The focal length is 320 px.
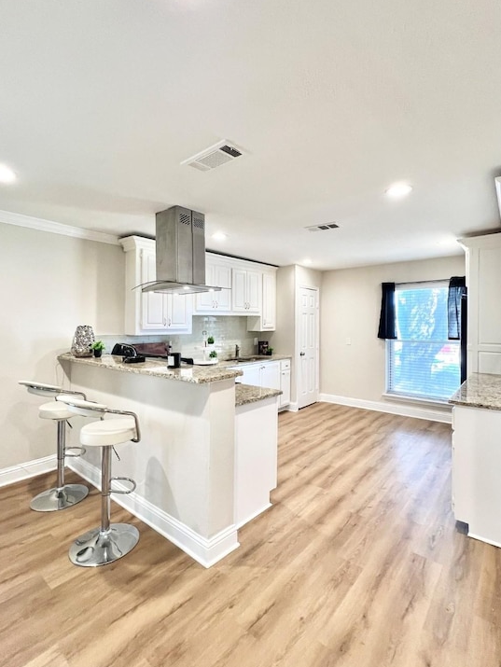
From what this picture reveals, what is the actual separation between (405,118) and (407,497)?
291 cm

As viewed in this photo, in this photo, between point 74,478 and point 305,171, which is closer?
point 305,171

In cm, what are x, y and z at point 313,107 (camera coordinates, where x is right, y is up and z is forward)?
(31, 110, 154)

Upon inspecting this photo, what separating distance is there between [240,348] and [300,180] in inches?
147

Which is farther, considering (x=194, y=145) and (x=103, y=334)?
(x=103, y=334)

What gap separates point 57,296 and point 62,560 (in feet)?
7.97

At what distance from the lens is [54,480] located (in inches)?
130

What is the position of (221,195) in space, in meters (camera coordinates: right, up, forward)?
(-0.23, 1.14, 2.65)

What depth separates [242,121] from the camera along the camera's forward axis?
1666 mm

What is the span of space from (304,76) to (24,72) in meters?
1.18

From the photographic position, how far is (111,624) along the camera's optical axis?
67.8 inches

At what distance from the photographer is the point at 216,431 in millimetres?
2134

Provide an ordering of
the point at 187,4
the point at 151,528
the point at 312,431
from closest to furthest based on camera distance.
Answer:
the point at 187,4 → the point at 151,528 → the point at 312,431

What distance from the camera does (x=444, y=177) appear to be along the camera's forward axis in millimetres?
2245

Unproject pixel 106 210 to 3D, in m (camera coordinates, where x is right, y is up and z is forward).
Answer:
(-1.32, 1.14, 3.02)

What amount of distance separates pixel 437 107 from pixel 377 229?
2097 millimetres

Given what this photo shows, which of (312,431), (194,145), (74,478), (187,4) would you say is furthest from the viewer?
(312,431)

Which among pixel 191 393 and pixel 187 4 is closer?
pixel 187 4

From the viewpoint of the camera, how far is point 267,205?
9.39 feet

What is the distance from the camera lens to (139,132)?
178cm

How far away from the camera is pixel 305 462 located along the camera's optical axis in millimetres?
3612

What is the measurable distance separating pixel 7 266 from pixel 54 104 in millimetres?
2155

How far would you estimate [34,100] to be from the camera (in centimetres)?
154
